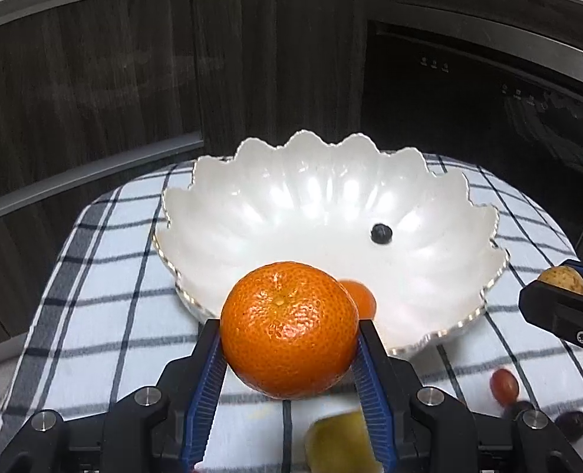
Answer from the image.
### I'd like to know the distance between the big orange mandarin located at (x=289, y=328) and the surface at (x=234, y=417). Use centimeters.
15.2 cm

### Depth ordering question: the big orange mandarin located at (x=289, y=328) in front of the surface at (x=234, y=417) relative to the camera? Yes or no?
Yes

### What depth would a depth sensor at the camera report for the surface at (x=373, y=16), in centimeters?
70.5 cm

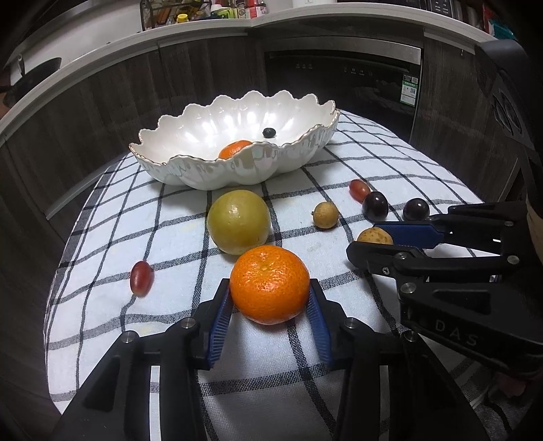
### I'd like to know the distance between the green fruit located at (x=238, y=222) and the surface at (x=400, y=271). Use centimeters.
10.2 cm

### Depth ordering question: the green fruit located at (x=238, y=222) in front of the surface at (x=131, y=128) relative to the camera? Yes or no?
Yes

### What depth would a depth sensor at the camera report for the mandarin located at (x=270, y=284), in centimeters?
9.8 cm

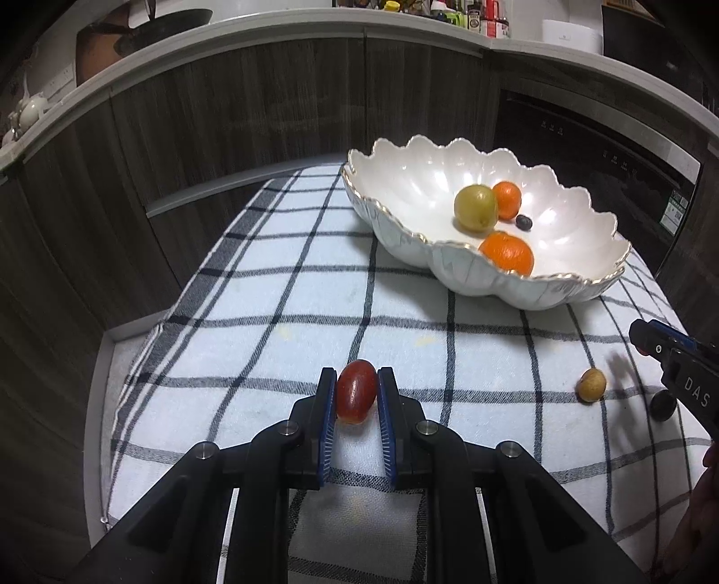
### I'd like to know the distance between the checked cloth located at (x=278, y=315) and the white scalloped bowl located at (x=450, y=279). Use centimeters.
11.8 cm

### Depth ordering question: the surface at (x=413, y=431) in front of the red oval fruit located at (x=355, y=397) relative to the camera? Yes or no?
Yes

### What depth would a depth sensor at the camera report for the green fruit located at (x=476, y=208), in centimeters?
22.9 cm

